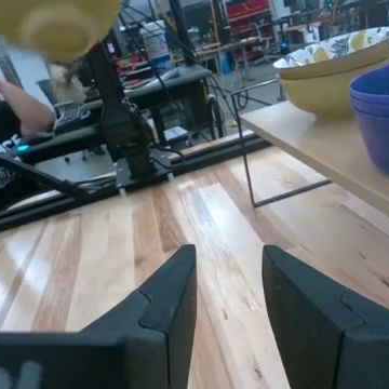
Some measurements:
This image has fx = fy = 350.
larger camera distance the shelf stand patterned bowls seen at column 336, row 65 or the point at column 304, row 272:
The shelf stand patterned bowls seen at column 336, row 65.
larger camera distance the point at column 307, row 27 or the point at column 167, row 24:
The point at column 307, row 27.
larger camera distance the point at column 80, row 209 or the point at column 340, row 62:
The point at column 80, row 209.
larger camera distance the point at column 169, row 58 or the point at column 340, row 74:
The point at column 169, row 58.
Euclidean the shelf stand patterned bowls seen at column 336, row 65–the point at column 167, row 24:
147.7 centimetres.
